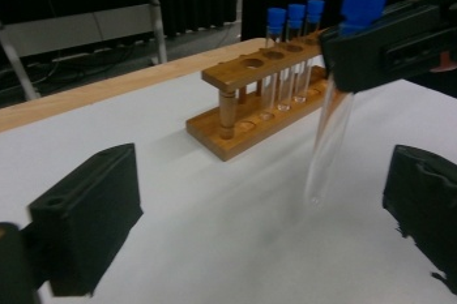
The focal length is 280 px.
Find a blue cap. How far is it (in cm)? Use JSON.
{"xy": [362, 7], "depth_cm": 11.4}
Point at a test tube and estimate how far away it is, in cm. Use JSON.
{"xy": [276, 13], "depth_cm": 25.6}
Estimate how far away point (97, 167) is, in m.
0.08
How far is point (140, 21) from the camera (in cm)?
164.1
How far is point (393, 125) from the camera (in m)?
0.34
